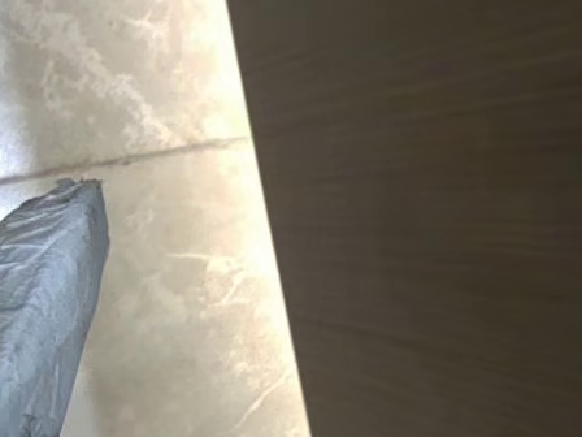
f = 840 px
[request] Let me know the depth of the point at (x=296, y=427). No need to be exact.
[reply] 671 mm
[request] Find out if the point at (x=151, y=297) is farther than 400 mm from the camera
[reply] yes
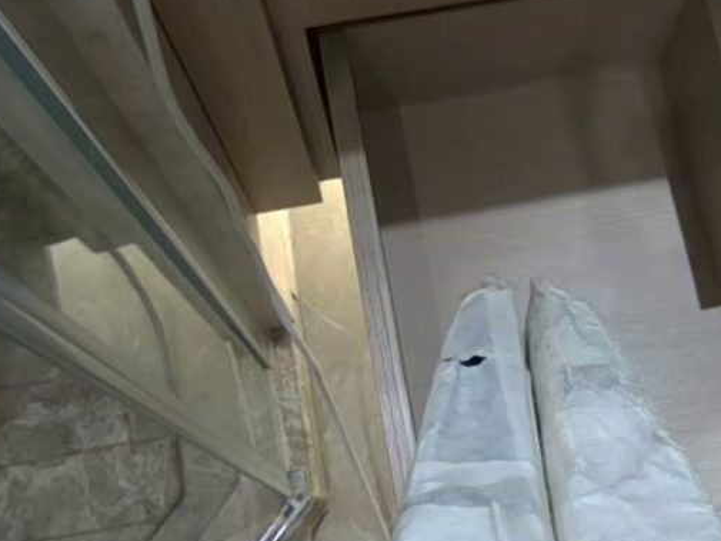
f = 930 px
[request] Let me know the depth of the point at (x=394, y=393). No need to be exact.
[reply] 537 mm
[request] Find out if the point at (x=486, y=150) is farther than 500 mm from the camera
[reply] yes
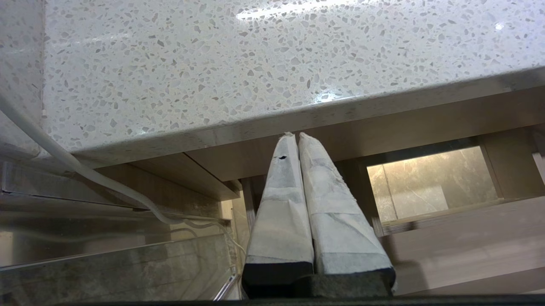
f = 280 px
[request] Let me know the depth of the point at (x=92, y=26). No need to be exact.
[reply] 169 mm
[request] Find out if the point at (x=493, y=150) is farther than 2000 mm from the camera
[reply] no
